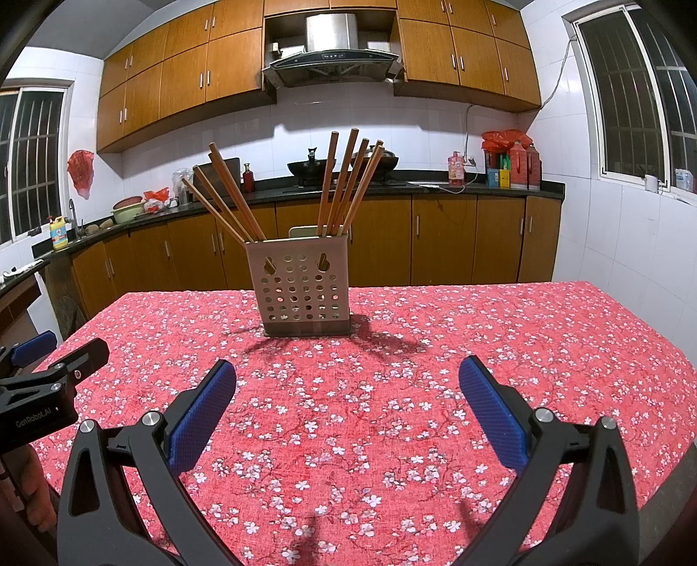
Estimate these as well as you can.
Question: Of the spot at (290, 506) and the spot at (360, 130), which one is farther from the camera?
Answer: the spot at (360, 130)

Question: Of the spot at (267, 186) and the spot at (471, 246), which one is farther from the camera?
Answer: the spot at (267, 186)

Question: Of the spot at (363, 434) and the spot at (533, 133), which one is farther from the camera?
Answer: the spot at (533, 133)

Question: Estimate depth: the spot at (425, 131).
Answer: 1.77 m

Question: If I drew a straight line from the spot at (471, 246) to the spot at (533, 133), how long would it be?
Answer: 1.23 m

